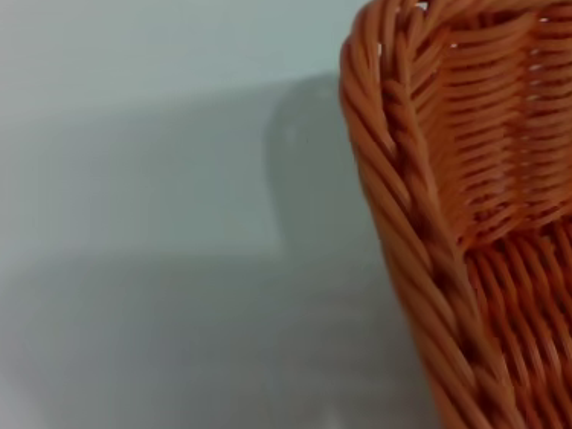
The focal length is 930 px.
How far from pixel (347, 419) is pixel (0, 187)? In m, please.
0.134 m
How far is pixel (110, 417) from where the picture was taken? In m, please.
0.278 m
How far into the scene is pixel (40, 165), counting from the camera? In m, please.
0.313 m
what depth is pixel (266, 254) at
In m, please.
0.306 m
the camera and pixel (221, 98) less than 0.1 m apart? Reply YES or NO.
NO
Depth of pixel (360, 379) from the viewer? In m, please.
0.290 m
